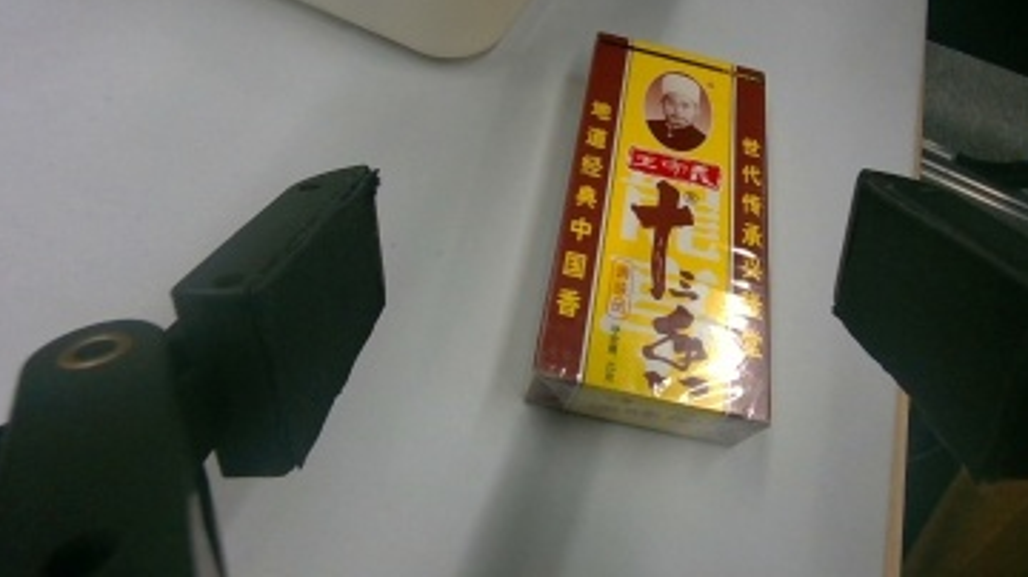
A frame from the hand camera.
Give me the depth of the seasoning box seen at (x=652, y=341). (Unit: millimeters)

151 millimeters

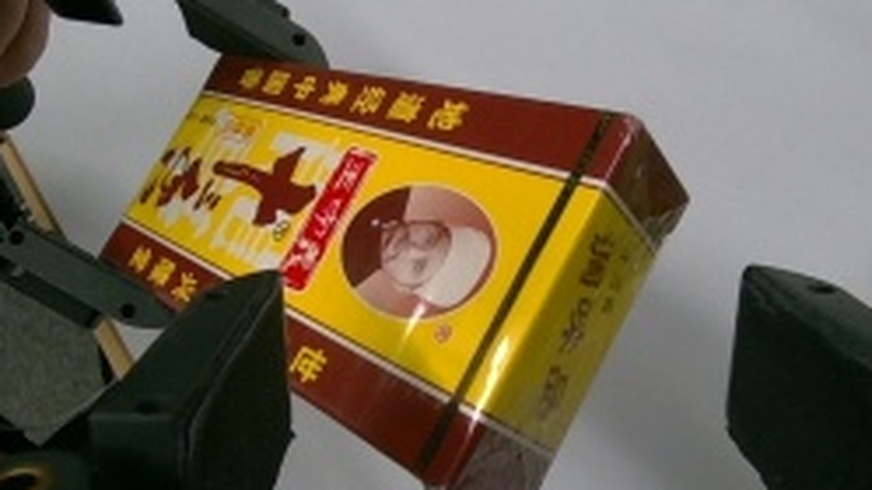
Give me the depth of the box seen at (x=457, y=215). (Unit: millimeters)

121 millimeters

